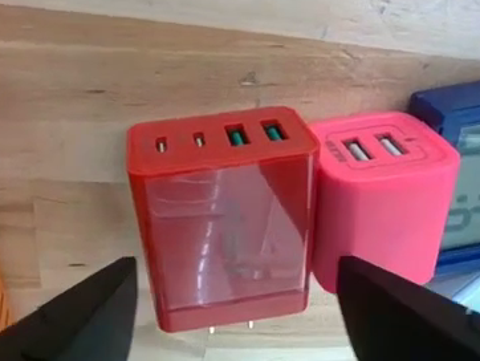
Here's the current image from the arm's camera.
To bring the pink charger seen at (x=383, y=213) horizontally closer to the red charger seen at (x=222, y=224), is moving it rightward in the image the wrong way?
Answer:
yes
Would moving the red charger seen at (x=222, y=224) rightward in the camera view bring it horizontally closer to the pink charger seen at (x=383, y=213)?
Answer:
yes
